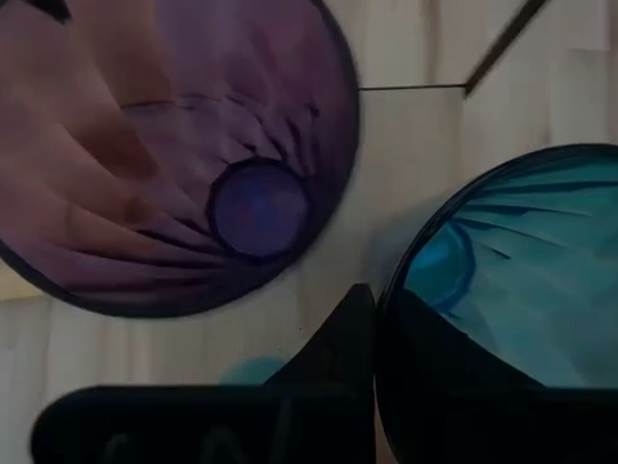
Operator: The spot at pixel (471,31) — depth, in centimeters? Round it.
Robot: 30 cm
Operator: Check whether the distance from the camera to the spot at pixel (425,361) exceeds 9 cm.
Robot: Nope
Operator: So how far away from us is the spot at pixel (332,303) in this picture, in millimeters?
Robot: 244 mm
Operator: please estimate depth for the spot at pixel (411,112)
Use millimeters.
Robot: 252 mm
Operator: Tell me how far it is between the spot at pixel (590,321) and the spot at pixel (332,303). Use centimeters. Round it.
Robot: 14 cm
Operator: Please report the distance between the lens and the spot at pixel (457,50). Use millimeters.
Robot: 297 mm
